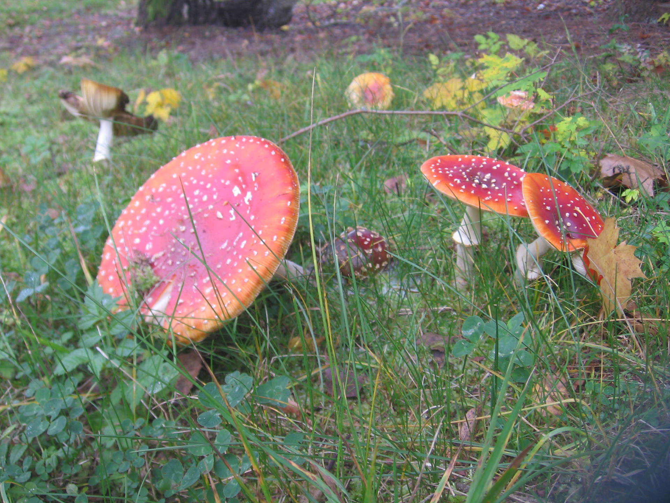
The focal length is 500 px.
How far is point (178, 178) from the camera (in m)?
0.502
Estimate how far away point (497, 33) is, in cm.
59.8
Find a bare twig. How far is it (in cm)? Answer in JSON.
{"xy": [393, 112], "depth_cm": 57.5}
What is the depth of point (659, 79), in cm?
40.3
